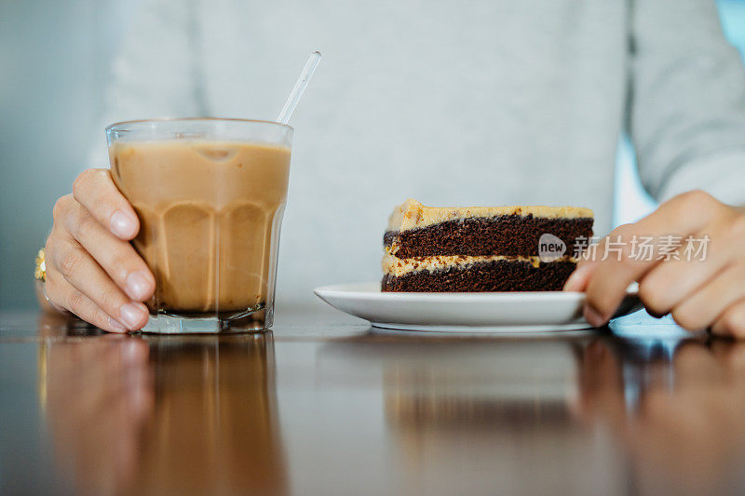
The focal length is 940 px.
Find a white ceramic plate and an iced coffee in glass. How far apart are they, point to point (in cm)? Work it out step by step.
White ceramic plate: pixel (466, 308), depth ≈ 40.6 cm
Iced coffee in glass: pixel (205, 216), depth ≈ 42.4 cm
Gap in the image plane ≈ 12.3 cm
Depth gap = 42.4 - 40.6 = 1.8 cm
Distance = √(gap in the image plane² + depth gap²) = √(12.3² + 1.8²) = 12.4 cm
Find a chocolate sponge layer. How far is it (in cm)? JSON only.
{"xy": [487, 235], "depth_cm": 52.2}
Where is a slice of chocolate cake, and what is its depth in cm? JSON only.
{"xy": [482, 248], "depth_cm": 52.3}
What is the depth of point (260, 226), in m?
0.441
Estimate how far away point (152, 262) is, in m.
0.431
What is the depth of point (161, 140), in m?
0.418
